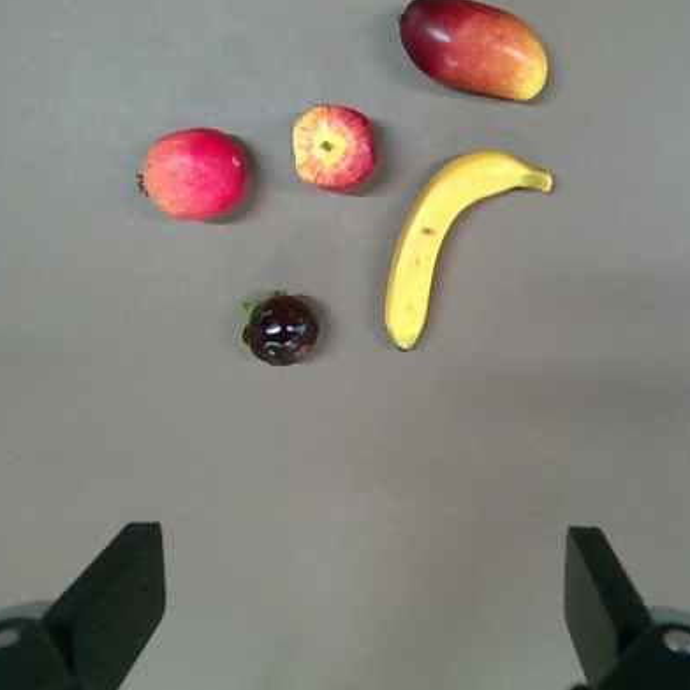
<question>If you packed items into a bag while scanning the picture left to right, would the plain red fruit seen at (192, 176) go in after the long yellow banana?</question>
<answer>no</answer>
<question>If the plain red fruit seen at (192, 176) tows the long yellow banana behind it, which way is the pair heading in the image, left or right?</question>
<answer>left</answer>
